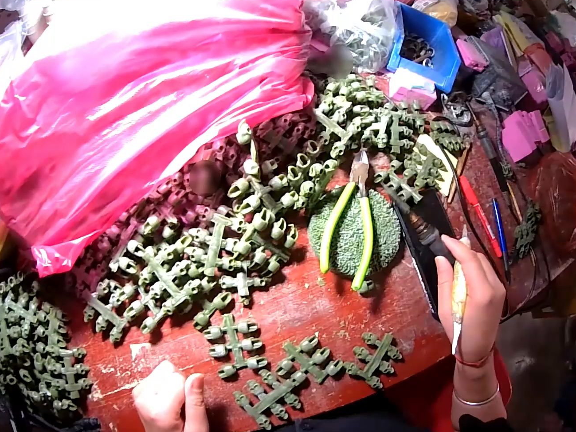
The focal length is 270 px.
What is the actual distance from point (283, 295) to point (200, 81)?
0.754ft

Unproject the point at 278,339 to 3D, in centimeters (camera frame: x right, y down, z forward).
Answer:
(-1.3, 13.0, 26.9)

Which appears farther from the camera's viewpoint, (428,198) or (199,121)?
(428,198)

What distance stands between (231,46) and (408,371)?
41.4 centimetres

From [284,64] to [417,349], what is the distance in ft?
1.15

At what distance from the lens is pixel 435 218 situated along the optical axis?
1.051ft

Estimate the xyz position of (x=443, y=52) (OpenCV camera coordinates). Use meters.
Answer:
(0.274, -0.311, 0.380)

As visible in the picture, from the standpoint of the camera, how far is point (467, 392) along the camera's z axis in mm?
234

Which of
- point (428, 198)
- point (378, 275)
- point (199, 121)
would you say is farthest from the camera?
point (428, 198)

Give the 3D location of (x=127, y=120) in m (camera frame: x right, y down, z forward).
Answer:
(-0.148, -0.085, 0.205)

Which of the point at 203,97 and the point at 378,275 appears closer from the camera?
the point at 203,97

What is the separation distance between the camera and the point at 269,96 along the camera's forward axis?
0.23 metres

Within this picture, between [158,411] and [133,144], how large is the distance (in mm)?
230

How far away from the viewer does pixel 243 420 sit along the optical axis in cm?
23.5

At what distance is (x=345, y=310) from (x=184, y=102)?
26.7 cm

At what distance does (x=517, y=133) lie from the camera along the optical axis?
1.182 feet

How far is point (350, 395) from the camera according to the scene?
255 millimetres

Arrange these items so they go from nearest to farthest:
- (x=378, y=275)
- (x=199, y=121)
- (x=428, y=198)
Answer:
(x=199, y=121) < (x=378, y=275) < (x=428, y=198)

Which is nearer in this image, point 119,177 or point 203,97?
point 203,97

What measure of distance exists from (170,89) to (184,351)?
259 millimetres

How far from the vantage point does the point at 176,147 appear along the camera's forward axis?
252 millimetres

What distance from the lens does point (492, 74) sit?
0.35 metres

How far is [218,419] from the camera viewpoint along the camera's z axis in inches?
9.20
